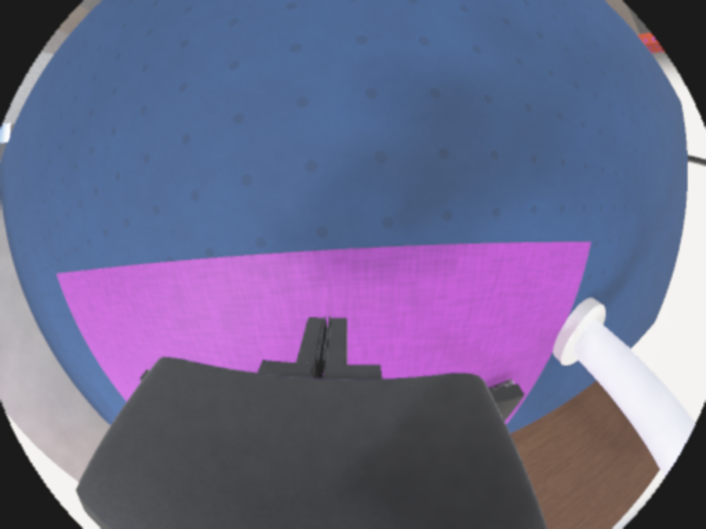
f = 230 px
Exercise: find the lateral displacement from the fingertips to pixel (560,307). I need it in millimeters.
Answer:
227 to the right
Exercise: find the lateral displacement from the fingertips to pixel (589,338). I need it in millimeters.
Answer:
274 to the right
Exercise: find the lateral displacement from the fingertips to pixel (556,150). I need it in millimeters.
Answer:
169 to the right
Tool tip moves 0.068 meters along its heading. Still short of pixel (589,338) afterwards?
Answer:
no
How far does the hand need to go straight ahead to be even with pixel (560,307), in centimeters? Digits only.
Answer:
6.4
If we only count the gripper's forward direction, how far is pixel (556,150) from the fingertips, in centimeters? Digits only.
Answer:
6.3
